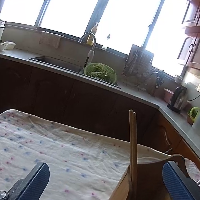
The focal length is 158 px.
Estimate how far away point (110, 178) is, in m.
0.39
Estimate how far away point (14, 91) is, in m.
1.14
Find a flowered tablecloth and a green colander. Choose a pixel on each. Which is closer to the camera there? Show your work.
Flowered tablecloth: pixel (31, 146), depth ≈ 38.4 cm
Green colander: pixel (101, 73), depth ≈ 139.1 cm
Depths: 38.4 < 139.1
Closer to the camera: flowered tablecloth
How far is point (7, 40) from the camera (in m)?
1.42
